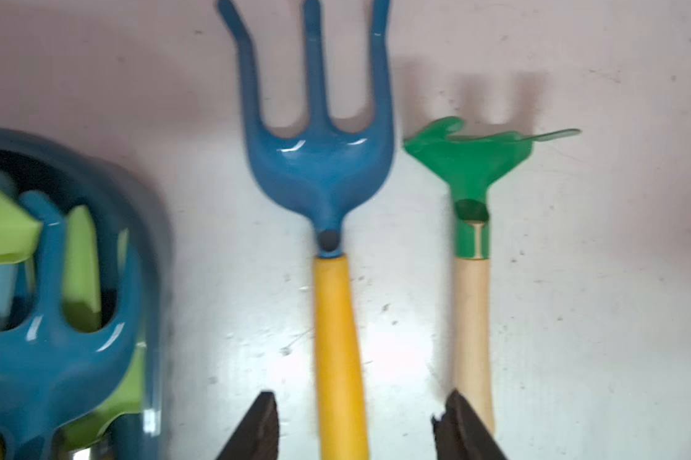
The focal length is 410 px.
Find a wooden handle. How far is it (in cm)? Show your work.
Pixel: (337, 344)
Edges: (315, 369), (361, 366)
Apparent span = √((361 − 315)² + (369 − 366)²) = 46 px
Actual span ≈ 2.2 cm
Distance = focal length × actual span ÷ apparent span = 410 × 2.2 ÷ 46 = 19.6 cm
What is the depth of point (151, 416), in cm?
19.0
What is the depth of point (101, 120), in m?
0.188
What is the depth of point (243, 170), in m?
0.201
